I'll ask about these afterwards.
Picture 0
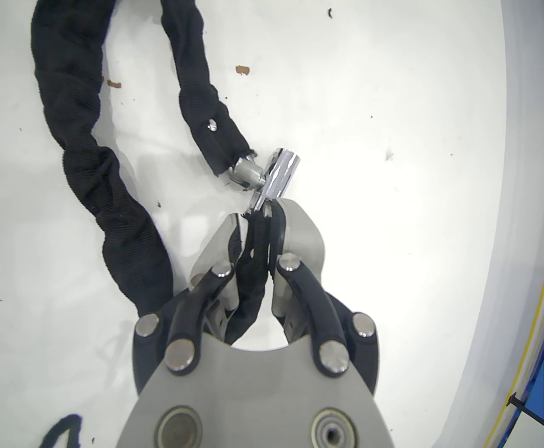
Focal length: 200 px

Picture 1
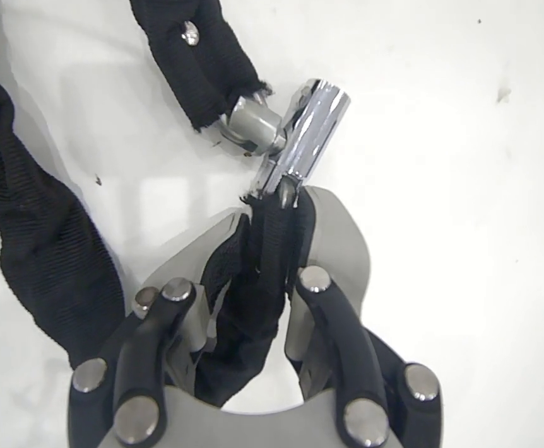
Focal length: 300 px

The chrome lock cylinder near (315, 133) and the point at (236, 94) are 31 mm apart.
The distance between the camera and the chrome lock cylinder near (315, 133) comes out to 111 mm.
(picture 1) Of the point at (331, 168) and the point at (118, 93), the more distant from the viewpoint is the point at (331, 168).
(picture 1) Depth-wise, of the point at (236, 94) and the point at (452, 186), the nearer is the point at (236, 94).
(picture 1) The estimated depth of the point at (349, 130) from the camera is 127 mm.
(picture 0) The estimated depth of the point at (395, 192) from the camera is 182 mm.
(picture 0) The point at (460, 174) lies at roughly 203 mm from the camera.
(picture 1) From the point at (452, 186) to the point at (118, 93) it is 154 mm.
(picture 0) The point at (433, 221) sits 201 mm from the camera.
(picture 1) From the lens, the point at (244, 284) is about 114 mm away.
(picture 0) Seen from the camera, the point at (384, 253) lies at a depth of 189 mm.
